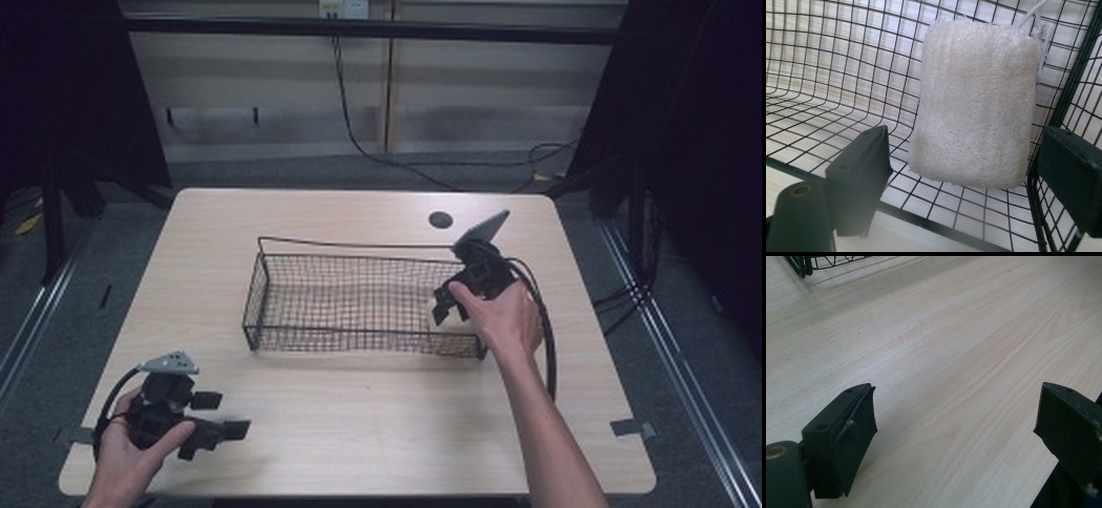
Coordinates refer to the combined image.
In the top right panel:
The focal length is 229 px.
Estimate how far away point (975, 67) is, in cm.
9.7
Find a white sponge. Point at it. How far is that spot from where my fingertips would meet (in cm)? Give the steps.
Where the fingertips would meet: at (962, 139), depth ≈ 11.2 cm
White sponge: at (976, 99), depth ≈ 9.9 cm
Ahead = object depth − fingertip depth = 9.9 − 11.2 = -1.3 cm
Right of the fingertips ≈ 0.5 cm
Down from the fingertips ≈ -1.8 cm
Straight-line distance = √(ahead² + right² + down²) = √((-1.3)² + 0.5² + (-1.8)²) = 2.3 cm
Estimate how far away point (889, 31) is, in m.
0.17
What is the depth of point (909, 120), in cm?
17.9
